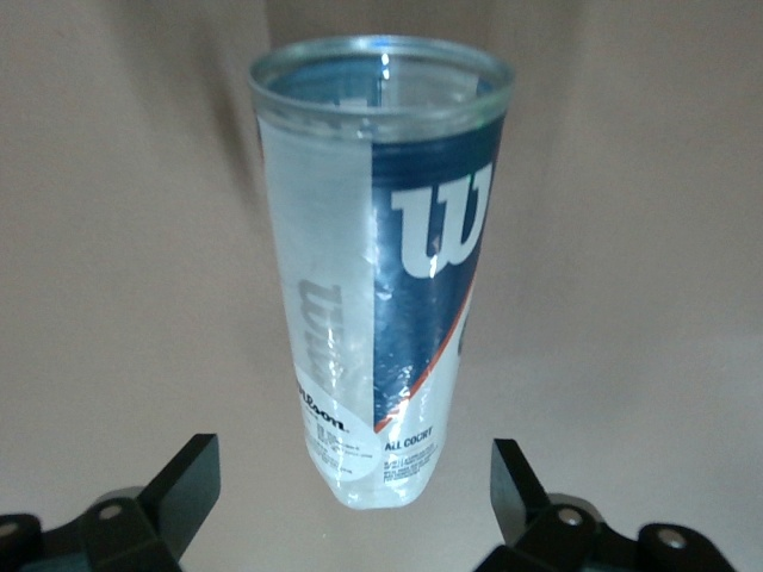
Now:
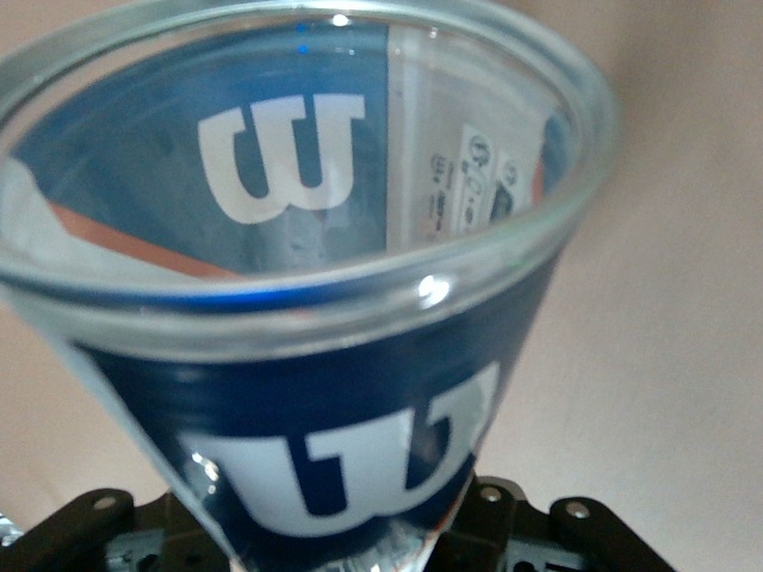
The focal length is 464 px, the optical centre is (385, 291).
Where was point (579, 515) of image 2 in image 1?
on the gripper
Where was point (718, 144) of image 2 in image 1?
out of view
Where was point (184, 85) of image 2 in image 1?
out of view
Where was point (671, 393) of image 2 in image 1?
[653, 125]
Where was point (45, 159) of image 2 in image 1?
out of view
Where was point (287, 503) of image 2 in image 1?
moved
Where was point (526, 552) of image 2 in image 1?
on the gripper
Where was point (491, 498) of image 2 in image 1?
on the gripper
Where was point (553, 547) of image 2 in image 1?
on the gripper
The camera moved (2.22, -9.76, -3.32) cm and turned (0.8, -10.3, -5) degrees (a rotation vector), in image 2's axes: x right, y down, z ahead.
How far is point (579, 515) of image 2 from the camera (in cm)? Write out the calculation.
Same point in image 1: it moves with the camera, so can't triangulate
Estimated depth ≈ 10.3 cm
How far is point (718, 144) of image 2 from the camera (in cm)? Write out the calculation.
Same point in image 1: out of view, so can't triangulate
Estimated depth ≈ 12.9 cm
